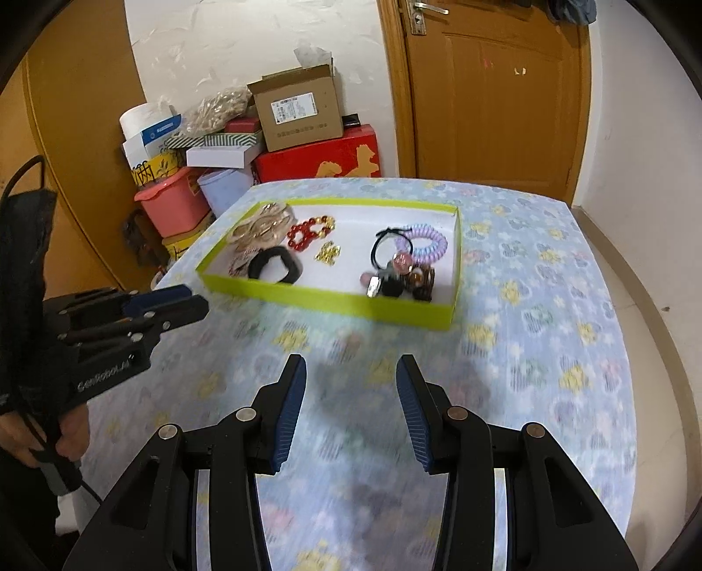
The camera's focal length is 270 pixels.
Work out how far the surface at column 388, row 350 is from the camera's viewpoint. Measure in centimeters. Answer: Around 20.6 cm.
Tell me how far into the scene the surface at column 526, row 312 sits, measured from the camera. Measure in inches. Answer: 8.0 in.
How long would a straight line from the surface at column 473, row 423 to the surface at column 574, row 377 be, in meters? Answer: Best guess: 0.167 m.
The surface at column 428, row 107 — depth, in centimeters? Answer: Depth: 71.8 cm.
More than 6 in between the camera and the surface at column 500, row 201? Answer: Yes
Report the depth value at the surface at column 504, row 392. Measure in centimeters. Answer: 16.2 cm, roughly.
